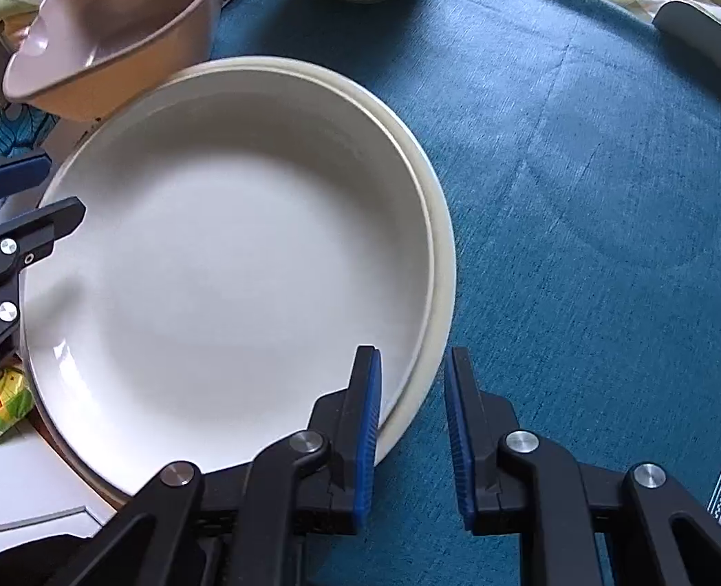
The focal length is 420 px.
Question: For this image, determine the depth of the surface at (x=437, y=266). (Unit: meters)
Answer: I'd estimate 0.131 m.

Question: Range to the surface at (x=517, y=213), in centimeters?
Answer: About 17.8 cm from the camera.

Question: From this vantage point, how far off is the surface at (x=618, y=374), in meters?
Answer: About 0.158 m.

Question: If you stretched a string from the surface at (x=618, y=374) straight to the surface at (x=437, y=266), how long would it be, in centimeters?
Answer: Best guess: 10.2 cm.

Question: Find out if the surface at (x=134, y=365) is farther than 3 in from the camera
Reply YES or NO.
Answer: YES

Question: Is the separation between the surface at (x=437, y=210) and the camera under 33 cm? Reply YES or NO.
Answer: YES

